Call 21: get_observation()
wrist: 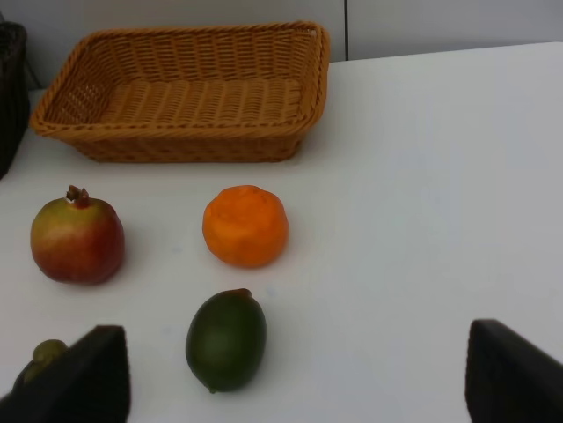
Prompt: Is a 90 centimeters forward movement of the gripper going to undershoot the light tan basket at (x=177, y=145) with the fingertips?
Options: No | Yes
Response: No

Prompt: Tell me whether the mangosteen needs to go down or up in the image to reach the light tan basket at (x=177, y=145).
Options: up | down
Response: up

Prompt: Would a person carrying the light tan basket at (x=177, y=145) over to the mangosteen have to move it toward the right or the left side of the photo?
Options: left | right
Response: left

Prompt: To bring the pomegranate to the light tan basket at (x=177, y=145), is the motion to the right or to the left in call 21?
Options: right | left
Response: right

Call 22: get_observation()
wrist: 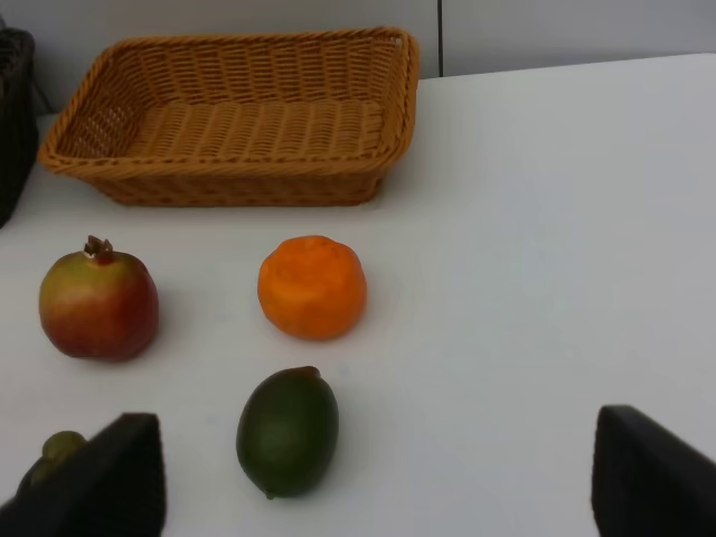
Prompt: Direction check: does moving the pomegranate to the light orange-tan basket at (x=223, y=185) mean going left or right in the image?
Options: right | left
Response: right

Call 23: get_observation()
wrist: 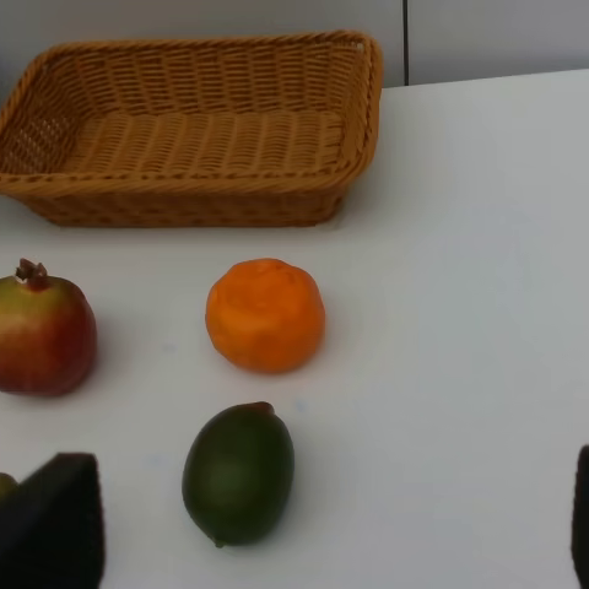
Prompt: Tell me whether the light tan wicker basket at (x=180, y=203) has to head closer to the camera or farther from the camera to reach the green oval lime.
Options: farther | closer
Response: closer

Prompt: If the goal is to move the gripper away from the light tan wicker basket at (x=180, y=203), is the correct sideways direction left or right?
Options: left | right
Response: right

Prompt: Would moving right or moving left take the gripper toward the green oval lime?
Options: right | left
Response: left

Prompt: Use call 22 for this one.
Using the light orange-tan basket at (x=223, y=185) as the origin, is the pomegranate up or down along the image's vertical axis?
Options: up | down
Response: down

